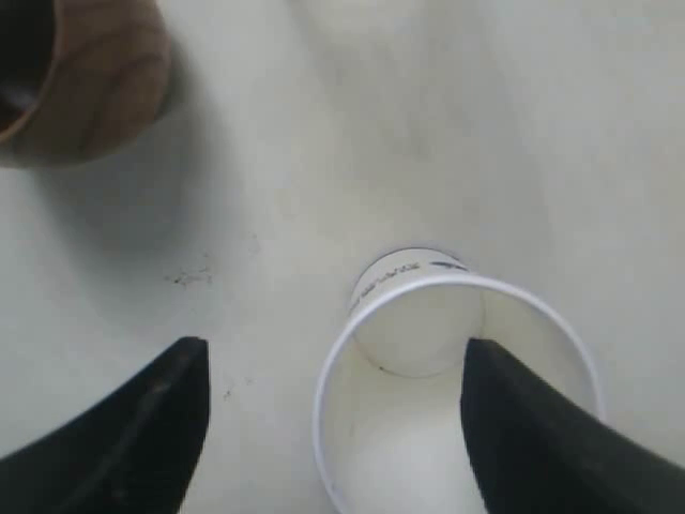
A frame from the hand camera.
Can you tell if the paper cup seen at column 428, row 320 is more than 10 cm away from the camera? Return a boolean.
true
How far back from the lens is the spot at pixel column 332, row 202? Measure in centimeters. A rough figure will do.
20 cm or so.
How far off is the spot at pixel column 149, row 210 from whoever took this picture? Measure in centimeters. A rough figure will do.
The camera is 21 cm from the spot at pixel column 149, row 210.
i need the depth for the spot at pixel column 683, row 119
Measure in centimeters. A rough figure will do.
The camera is 19 cm from the spot at pixel column 683, row 119.
Depth reading at the spot at pixel column 354, row 342? Measure in centimeters. A rough figure will do.
I'd say 21 cm.
Less than 50 cm from the camera: is that where the spot at pixel column 516, row 125 is? Return a boolean.
true
Work out how far the spot at pixel column 452, row 49 is from the camera's viewpoint. Measure in centimeters. A rough figure will do.
I'd estimate 19 cm.
What distance separates the spot at pixel column 72, row 316 from the camera? Measure in centimeters. A rough figure will do.
Somewhere near 22 cm.
